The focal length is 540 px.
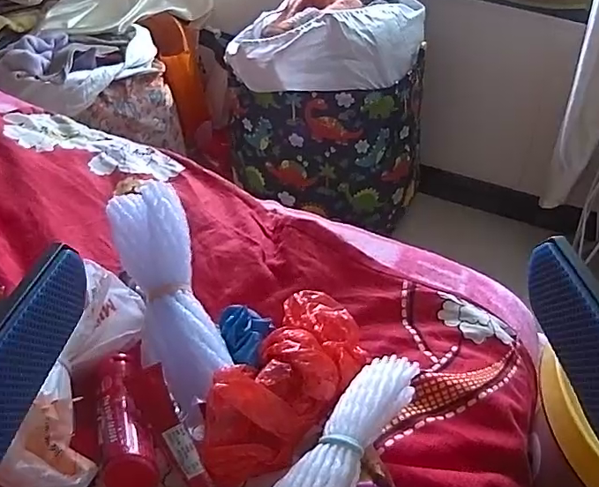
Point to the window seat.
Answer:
(513, 10)

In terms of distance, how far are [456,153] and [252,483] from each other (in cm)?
150.0

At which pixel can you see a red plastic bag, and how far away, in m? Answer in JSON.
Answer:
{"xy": [290, 378], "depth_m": 0.287}

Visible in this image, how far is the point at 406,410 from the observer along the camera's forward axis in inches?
13.69

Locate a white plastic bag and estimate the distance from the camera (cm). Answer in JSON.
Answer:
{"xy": [47, 443], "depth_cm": 23.2}

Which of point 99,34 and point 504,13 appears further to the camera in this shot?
point 99,34

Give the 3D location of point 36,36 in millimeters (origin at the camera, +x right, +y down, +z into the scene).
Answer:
(-780, -567, 1376)

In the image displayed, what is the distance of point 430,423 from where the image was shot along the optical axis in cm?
33.8

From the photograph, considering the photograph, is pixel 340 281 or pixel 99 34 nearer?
pixel 340 281

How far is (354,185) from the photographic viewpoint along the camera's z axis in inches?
53.37

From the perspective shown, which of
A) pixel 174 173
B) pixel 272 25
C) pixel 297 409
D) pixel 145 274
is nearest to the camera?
pixel 297 409

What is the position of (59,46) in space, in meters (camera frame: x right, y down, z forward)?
(-0.688, -0.527, 1.360)

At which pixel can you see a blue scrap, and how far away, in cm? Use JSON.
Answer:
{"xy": [242, 325], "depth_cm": 32.8}

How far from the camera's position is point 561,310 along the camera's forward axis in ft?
0.327

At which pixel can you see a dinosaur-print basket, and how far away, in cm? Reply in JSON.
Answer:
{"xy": [335, 135], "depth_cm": 127.7}

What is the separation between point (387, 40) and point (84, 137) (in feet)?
2.694

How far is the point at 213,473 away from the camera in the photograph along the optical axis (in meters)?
0.253

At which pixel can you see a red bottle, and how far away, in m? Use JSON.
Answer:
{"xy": [123, 435], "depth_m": 0.247}

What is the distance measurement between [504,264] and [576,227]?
277mm

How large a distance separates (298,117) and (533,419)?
1.034m

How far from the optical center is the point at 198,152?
1751 mm

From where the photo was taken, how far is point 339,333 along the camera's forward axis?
347mm

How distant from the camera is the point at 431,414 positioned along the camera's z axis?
34.9 centimetres
